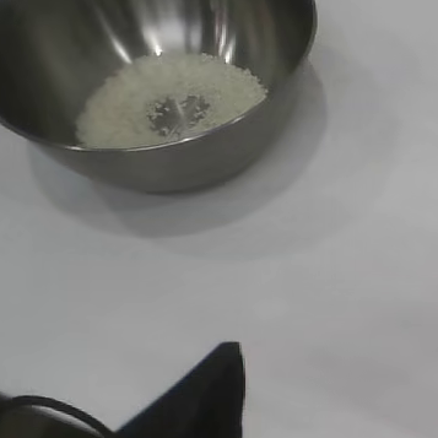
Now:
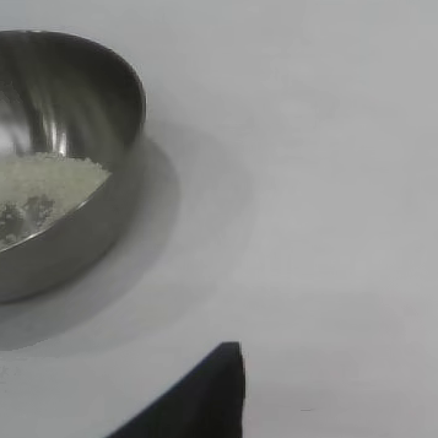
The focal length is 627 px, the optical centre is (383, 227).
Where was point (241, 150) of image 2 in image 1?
[393, 94]
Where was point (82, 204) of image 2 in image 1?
[240, 118]
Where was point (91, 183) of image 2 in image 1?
[246, 95]
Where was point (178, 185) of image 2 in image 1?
[325, 116]
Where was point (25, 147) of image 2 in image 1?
[194, 45]
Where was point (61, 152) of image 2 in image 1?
[226, 58]
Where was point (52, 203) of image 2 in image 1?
[207, 106]
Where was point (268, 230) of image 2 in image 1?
[401, 182]
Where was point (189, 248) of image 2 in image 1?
[323, 182]
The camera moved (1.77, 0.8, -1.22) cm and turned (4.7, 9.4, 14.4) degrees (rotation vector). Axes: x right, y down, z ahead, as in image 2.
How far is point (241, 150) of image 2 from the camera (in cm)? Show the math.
Match in image 1: (393, 94)
Lens distortion: small
Corrected for the turn = (393, 94) rotated by (-4.7, -9.4, -14.4) degrees = (264, 160)
Parallax in x = 264 - 241 = 23 px
Pixels from centre = 264 - 383 = -119 px
Depth = (focal length * move right - pixels from centre * move ahead) / parallax = (627 * 1.77 - (-119) * (-1.22)) / 23 = (1109.79 - 145.18) / 23 = 964.61 / 23 = 41.9 cm
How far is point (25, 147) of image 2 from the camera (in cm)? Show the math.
Match in image 1: (194, 45)
Lens distortion: too large to triangulate
Estimated depth ~ 41.7 cm
